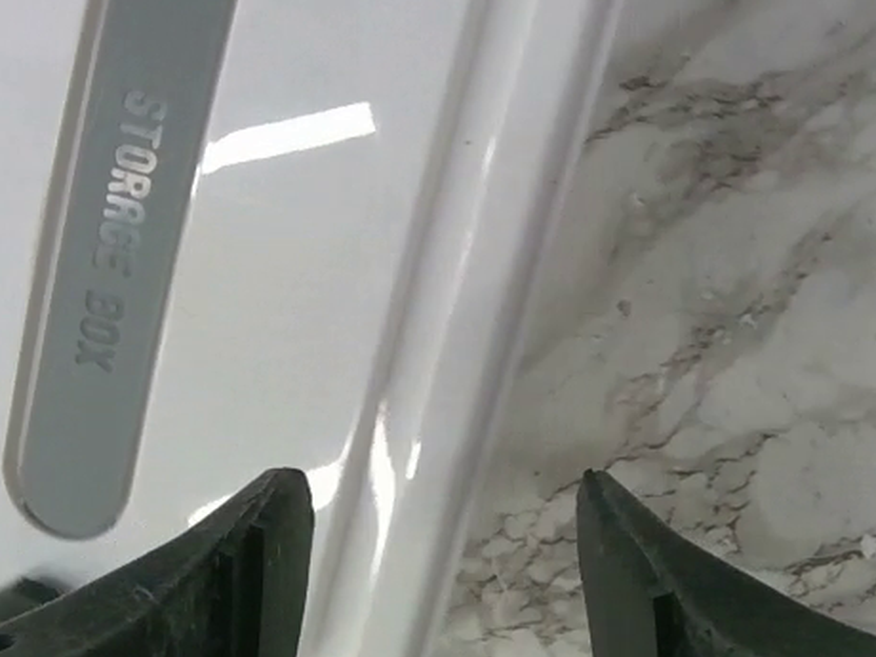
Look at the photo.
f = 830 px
(1) Along the gripper's forward direction, how far do the fingertips have left to the white lid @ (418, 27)? In cm, please. Format: JSON
Solution: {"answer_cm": 10.4}
(2) Verify: TCP axis passes within 2 cm of the white lid. Format: JSON
Solution: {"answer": false}
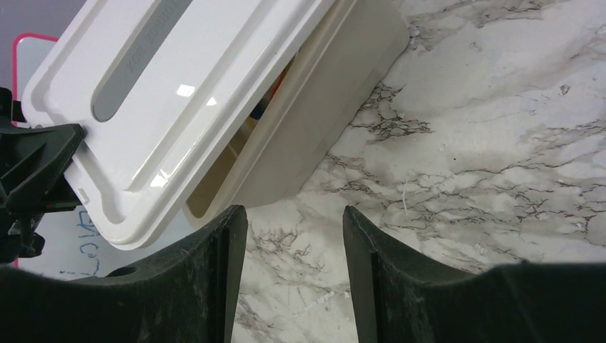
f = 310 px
(3) Along the gripper's forward direction, how far do the fingertips have left to the white lid? In cm, please. Format: JSON
Solution: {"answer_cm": 10.0}
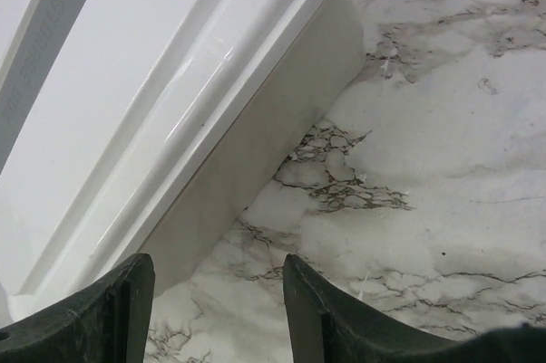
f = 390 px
(4) Along the gripper's forward direction, how far do the fingertips have left to the white lid? In cm, please. Format: JSON
Solution: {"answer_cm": 6.6}
